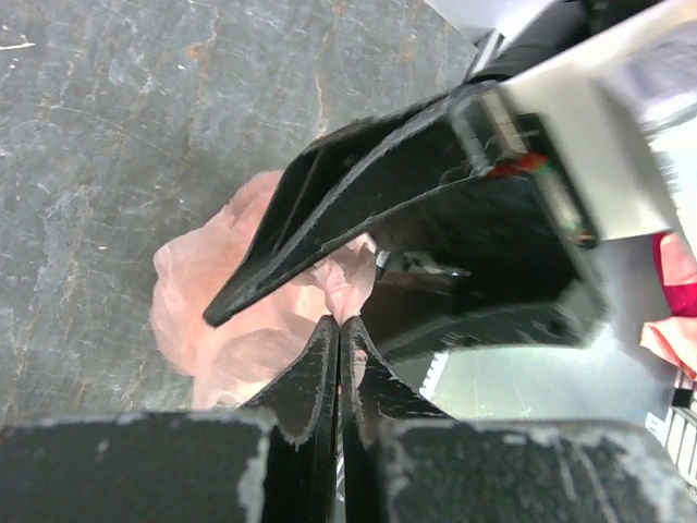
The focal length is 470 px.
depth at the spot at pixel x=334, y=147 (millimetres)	177
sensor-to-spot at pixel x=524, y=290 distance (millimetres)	157
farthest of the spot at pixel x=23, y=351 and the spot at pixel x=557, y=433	spot at pixel x=23, y=351
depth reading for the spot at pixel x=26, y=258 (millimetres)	379
